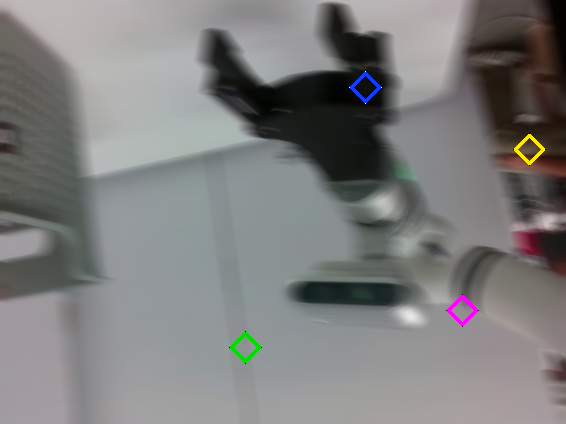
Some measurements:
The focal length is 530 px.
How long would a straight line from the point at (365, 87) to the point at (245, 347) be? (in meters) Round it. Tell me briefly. Approximately 0.56 m.
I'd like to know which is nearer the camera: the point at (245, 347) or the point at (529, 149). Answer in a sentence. That's the point at (245, 347).
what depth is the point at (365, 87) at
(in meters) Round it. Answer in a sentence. It's roughly 0.33 m from the lens.
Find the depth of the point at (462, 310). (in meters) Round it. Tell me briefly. Approximately 0.76 m.
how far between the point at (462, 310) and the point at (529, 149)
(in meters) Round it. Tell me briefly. About 1.71 m apart.
